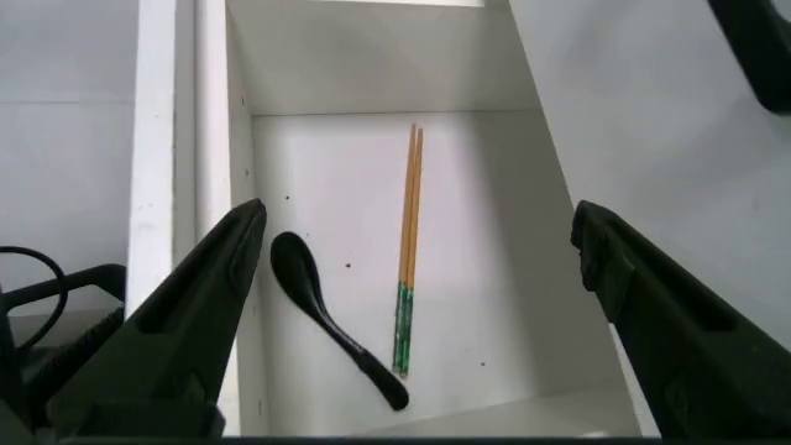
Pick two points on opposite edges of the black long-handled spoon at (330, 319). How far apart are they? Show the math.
Real size ≈ 16.7 cm
Endpoints: (275, 239), (389, 405)
Apparent size = √((389 - 275)² + (405 - 239)²) = 201 px
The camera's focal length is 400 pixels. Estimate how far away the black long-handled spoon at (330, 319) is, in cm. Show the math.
Distance from the camera = focal length × real size / apparent size = 400 × 16.7 / 201 = 33.2 cm
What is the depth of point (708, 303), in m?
0.079
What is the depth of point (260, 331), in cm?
31.1
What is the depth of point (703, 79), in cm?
13.9
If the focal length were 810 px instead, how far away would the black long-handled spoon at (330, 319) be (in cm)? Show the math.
Distance from the camera = focal length × real size / apparent size = 810 × 16.7 / 201 = 67.3 cm
